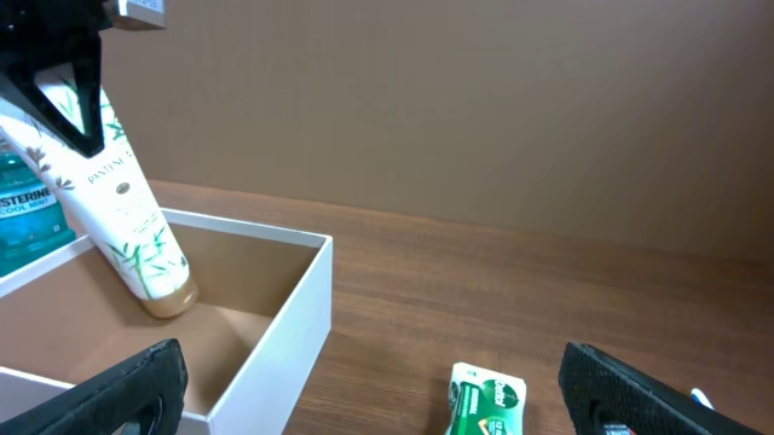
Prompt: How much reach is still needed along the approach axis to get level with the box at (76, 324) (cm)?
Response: Something like 16.9 centimetres.

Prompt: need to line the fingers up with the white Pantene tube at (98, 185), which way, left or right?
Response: Pretty sure it's left.

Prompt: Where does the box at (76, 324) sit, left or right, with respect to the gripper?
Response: I'd say left.

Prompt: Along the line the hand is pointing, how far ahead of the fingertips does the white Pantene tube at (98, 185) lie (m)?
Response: Around 0.182 metres forward.

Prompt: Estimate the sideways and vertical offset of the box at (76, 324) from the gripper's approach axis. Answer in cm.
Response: The gripper should go 24.2 centimetres left and 13.3 centimetres down.

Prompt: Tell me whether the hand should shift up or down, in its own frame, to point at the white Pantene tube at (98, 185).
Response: Move the gripper down.

